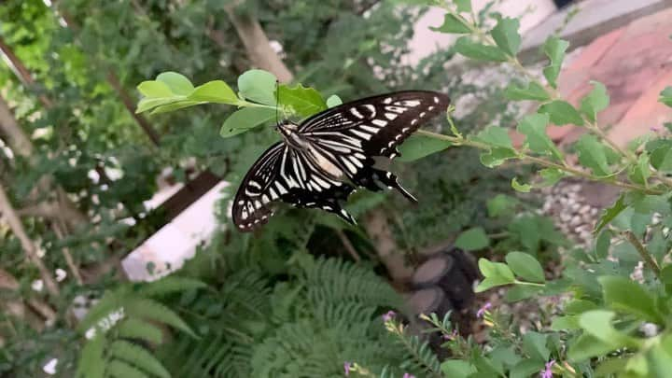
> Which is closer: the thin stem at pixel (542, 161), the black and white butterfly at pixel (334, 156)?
The thin stem, I think.
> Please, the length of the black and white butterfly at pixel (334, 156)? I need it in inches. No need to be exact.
Probably 4 inches.
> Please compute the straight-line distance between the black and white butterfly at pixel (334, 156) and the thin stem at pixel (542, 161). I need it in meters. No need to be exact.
It's about 0.08 meters.
